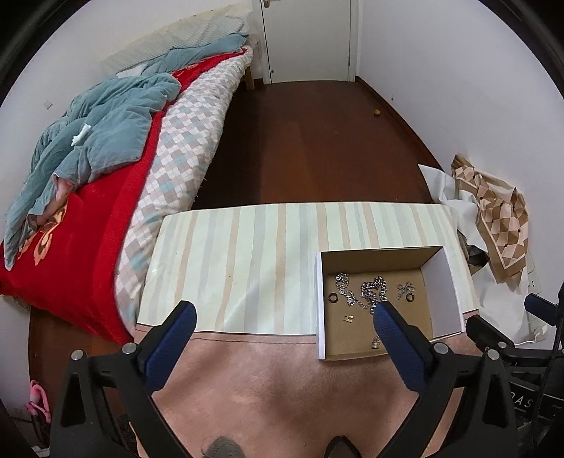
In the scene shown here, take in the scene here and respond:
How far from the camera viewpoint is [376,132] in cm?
121.8

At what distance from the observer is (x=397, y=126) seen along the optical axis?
126.4cm

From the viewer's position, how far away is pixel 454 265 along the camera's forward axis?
0.288 m

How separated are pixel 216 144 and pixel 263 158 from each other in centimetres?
58.9

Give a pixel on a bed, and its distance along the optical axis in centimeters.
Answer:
(106, 175), 41.6 centimeters

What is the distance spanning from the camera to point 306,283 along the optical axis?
30.1 centimetres

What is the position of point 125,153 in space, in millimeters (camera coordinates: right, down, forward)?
(-396, -215, 403)

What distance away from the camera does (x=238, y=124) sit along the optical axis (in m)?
1.344

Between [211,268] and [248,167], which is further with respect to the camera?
[248,167]

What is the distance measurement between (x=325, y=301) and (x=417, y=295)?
14.4 cm

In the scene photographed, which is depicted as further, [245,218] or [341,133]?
[341,133]

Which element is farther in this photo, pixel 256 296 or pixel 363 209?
pixel 363 209

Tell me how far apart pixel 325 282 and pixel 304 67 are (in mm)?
2208

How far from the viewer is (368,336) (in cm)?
25.5

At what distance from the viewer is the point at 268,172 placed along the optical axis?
1.063 metres

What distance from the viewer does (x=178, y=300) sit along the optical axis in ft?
0.980

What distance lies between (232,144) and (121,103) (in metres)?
0.760

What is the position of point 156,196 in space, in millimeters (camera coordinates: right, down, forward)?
(-265, -90, 389)
